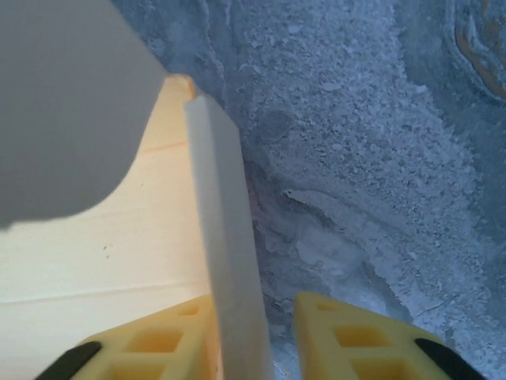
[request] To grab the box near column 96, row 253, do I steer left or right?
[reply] Left, no doubt.
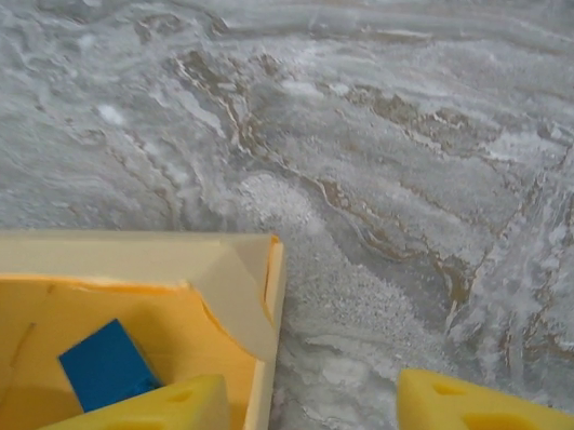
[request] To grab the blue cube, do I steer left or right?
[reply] Left, no doubt.
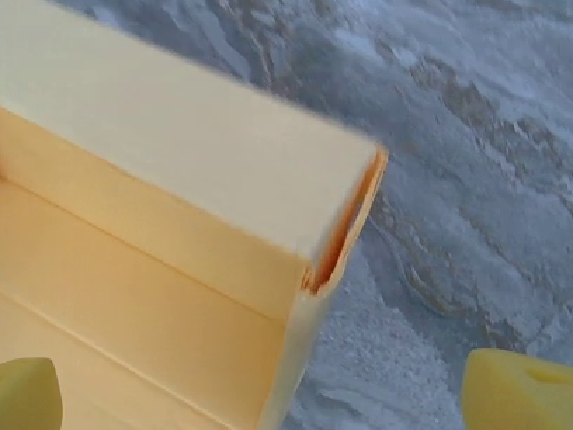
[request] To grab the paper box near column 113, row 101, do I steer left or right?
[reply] Left, no doubt.
